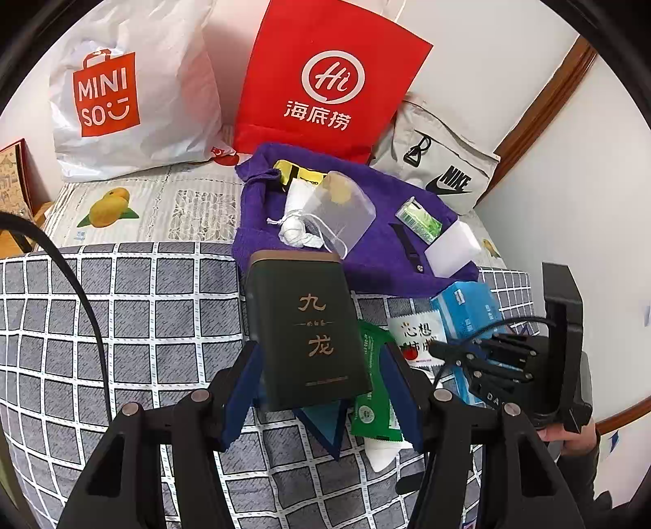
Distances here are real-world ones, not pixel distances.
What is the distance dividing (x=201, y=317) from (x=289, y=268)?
0.294ft

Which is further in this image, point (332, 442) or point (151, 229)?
point (151, 229)

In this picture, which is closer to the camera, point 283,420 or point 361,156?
point 283,420

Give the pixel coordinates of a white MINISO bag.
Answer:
[129, 93]

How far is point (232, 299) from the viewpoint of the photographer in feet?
0.706

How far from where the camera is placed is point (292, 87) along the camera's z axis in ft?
0.903

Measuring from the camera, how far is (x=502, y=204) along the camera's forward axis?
646mm

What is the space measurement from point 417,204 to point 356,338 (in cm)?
29.5

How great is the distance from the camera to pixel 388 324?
0.276 m

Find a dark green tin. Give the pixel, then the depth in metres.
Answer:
(307,329), 0.169 metres

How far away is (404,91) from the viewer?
0.972 ft

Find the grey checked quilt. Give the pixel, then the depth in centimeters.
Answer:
(142, 326), 16.9 centimeters

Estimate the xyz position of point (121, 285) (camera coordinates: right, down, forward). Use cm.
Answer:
(-18.4, 1.5, 17.1)

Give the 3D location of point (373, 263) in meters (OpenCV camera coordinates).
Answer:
(0.060, -0.002, 0.311)

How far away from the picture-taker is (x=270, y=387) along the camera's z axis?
14.1cm

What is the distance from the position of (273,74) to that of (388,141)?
236mm

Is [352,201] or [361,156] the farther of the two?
[361,156]

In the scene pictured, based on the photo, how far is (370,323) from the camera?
261 mm

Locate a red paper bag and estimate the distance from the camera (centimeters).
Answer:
(326, 80), 27.2 centimeters

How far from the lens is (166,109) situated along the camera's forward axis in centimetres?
18.9

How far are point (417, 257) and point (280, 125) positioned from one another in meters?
0.283

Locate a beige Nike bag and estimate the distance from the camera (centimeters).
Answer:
(444,162), 41.0 centimeters
